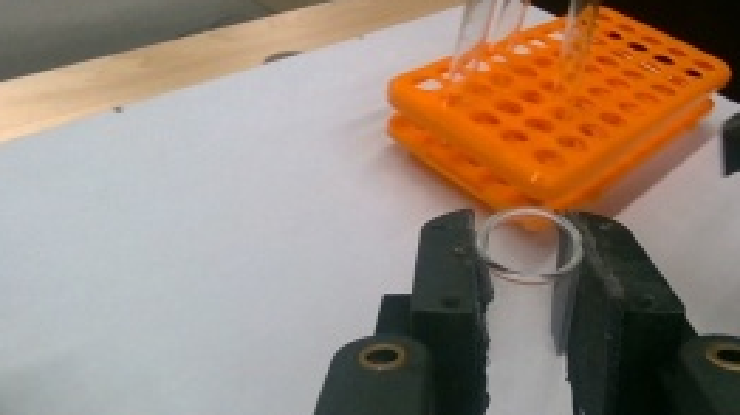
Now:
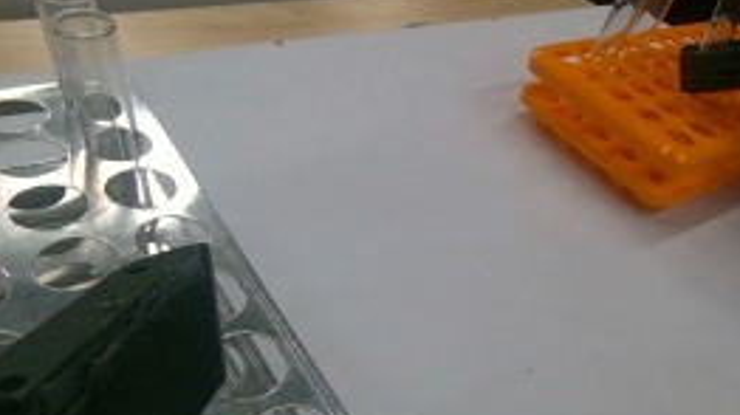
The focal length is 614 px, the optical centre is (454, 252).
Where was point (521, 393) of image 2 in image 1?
out of view
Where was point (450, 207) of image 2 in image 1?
[318, 273]
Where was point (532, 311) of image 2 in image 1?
hidden
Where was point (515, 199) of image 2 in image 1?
[389, 248]
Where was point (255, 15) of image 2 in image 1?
[97, 73]
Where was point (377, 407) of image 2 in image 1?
out of view
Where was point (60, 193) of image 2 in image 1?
out of view
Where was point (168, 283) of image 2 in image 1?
on the gripper
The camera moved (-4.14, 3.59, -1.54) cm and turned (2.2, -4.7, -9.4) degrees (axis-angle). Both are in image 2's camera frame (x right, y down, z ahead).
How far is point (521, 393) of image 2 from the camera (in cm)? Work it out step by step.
In image 1: out of view, so can't triangulate
Estimated depth ≈ 24.3 cm
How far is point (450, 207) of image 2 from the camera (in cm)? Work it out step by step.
In image 1: (318, 273)
Lens distortion: small
Corrected for the turn = (318, 273) rotated by (-2.2, 4.7, 9.4) degrees = (366, 278)
Shift in x = 366 - 450 = -84 px
Pixels from centre = 366 - 454 = -88 px
Depth = (focal length * move right - pixels from centre * move ahead) / shift = (614 * (-4.14) - (-88) * (-1.54)) / (-84) = (-2541.96 - 135.52) / (-84) = -2677.48 / (-84) = 31.9 cm
